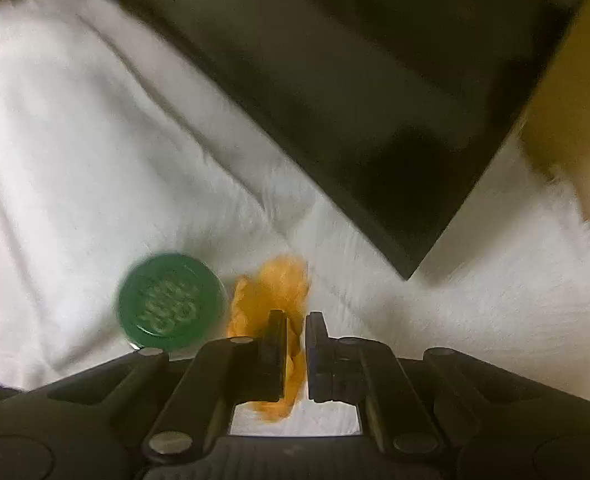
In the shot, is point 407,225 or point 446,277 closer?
point 407,225

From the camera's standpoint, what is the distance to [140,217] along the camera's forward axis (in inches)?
12.53

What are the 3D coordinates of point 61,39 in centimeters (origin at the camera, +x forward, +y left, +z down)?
(40.9, 28.7, -24.4)

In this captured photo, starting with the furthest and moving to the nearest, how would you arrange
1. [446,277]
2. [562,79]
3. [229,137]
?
[229,137]
[446,277]
[562,79]

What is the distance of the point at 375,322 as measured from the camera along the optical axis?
0.324 meters

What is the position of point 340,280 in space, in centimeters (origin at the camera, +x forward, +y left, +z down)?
(33.8, -3.7, 3.3)

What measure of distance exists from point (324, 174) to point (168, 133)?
158 millimetres

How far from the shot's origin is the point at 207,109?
373 mm

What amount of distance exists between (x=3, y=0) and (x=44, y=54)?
0.982 ft

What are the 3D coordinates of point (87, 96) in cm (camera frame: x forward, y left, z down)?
(37.2, 21.4, -14.6)

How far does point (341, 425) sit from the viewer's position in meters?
0.283

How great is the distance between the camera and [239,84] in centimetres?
30.8

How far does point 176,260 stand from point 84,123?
0.206 metres

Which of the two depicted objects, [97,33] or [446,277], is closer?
[446,277]

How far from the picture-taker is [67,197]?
337 mm

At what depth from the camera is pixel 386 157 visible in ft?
0.732

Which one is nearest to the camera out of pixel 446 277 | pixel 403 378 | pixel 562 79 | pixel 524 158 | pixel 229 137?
pixel 403 378

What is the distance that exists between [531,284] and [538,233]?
1.52 inches

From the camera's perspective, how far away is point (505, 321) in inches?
11.40

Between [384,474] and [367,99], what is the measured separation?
0.627 ft

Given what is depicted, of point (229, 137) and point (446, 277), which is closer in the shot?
point (446, 277)

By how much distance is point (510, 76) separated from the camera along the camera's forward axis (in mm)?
136

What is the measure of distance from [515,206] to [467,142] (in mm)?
133
